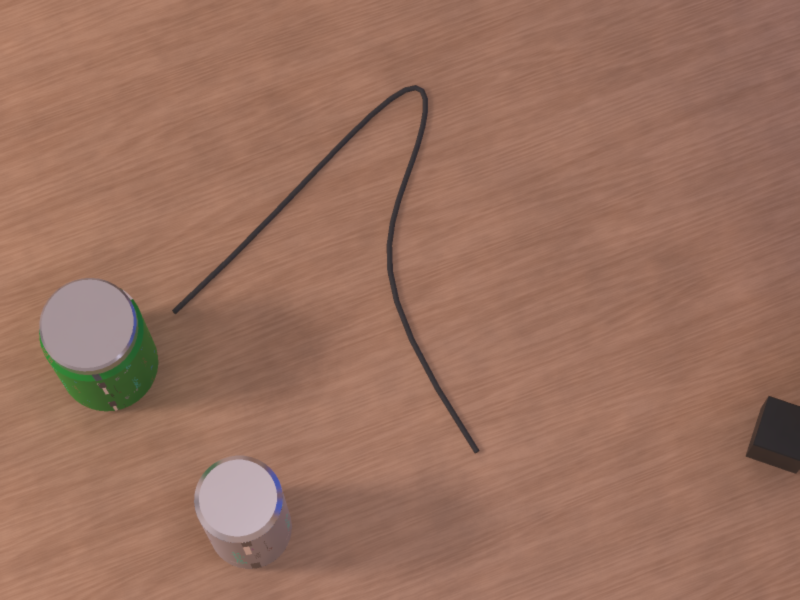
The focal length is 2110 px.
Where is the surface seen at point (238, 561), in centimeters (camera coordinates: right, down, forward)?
(-12.5, 20.3, 163.6)

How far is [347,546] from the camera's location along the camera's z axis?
167.4cm

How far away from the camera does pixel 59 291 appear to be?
161.2cm

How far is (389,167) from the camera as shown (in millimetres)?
1768

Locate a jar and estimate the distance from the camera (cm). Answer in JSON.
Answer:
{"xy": [98, 344], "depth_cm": 159.9}

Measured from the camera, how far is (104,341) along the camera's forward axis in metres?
1.600

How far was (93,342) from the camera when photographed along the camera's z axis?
5.249 feet

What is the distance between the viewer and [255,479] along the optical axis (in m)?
1.566

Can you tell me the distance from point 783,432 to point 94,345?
0.540 meters

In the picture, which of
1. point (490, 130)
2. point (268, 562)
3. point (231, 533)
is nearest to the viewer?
point (231, 533)

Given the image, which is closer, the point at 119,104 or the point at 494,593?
the point at 494,593

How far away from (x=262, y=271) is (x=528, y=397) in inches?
9.58

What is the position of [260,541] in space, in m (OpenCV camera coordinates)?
(-0.104, 0.180, 1.573)

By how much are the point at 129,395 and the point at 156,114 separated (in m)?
0.256

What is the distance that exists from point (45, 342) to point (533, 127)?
1.499 ft

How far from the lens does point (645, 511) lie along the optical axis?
66.13 inches

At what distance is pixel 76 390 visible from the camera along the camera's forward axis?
5.419 ft

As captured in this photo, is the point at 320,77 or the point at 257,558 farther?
the point at 320,77
